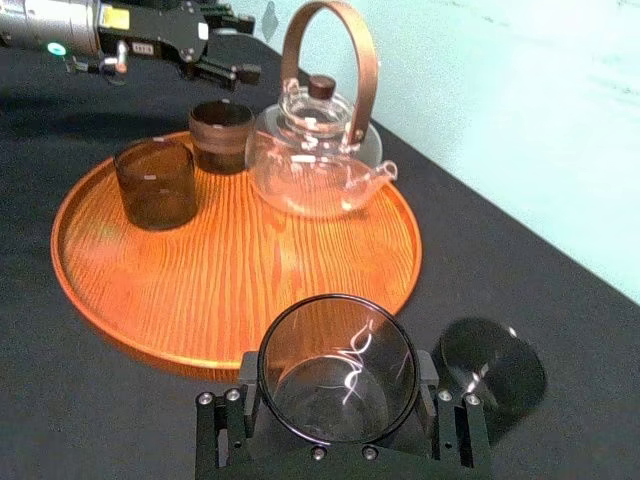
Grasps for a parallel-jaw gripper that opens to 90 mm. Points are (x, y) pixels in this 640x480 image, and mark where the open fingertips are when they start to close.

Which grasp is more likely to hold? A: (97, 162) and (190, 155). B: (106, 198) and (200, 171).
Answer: B

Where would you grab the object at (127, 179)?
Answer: [[106, 191], [206, 181]]

